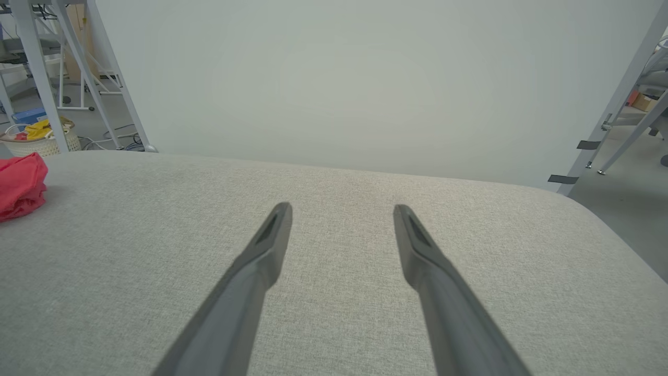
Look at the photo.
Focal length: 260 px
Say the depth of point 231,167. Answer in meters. 0.45 meters
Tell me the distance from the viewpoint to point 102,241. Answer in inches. 11 inches
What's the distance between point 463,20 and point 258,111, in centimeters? 49 centimeters
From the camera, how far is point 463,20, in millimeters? 471 millimeters
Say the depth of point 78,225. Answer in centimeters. 31 centimeters
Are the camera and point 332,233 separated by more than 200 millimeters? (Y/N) Y
